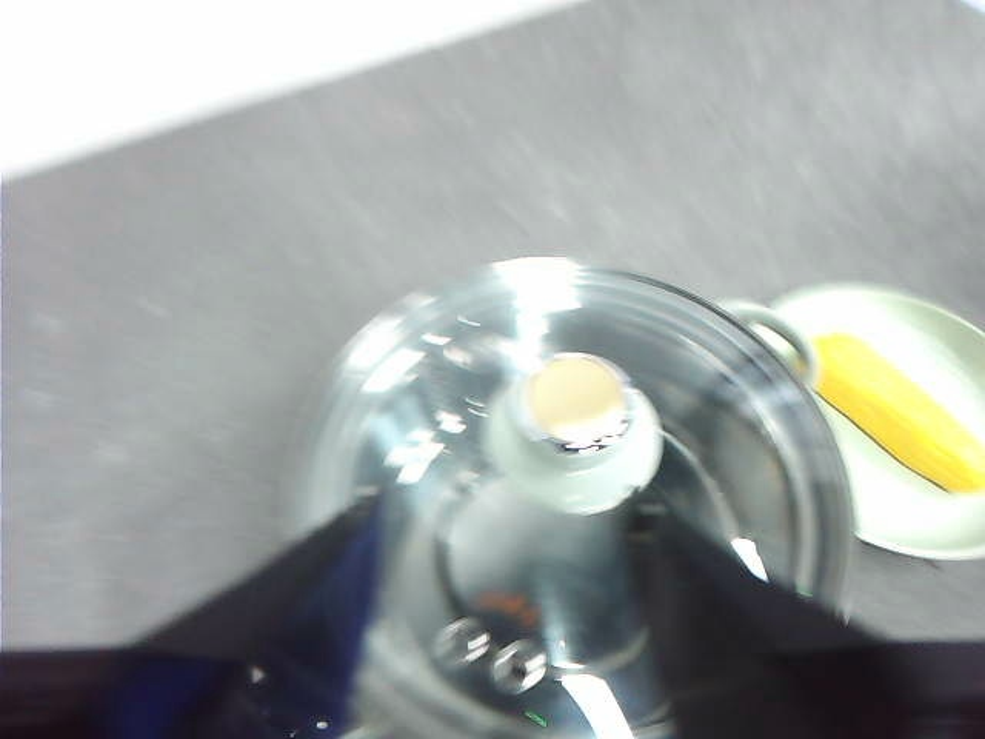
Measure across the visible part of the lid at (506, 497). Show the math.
Physical size ≈ 23.8 cm
Edge pixels: (305, 497), (845, 497)
Apparent size = 845 - 305 = 540 px
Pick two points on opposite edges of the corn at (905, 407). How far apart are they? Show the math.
Physical size ≈ 4.4 cm
Edge pixels: (877, 441), (921, 389)
Apparent size = sqrt((921 - 877)^2 + (441 - 389)^2) = 68 px
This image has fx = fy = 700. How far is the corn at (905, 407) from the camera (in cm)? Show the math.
Distance = focal length * physical size / apparent size = 700 * 4.4 / 68 = 45.3 cm
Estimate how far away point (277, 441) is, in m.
0.479
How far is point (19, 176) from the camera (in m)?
0.634
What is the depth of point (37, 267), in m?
0.580
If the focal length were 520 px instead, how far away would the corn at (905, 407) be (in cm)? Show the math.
Distance = focal length * physical size / apparent size = 520 * 4.4 / 68 = 33.6 cm
